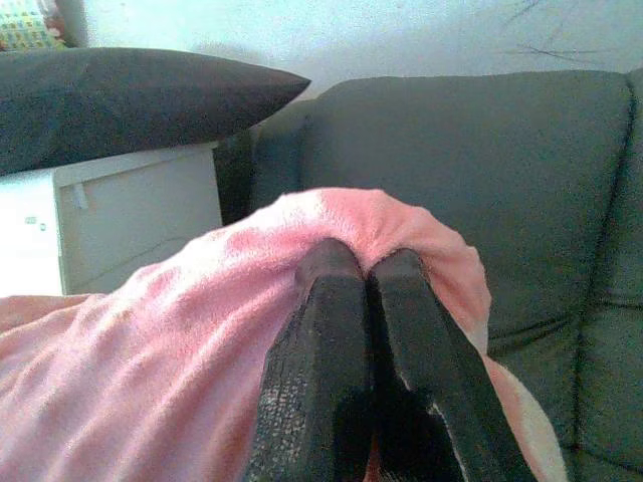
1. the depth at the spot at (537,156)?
61.7 centimeters.
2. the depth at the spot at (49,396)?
10.3 centimeters.
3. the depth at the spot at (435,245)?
10.8 centimeters.
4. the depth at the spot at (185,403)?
9.0 centimeters.
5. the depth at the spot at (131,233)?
65.3 centimeters.
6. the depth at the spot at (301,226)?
10.7 centimeters.
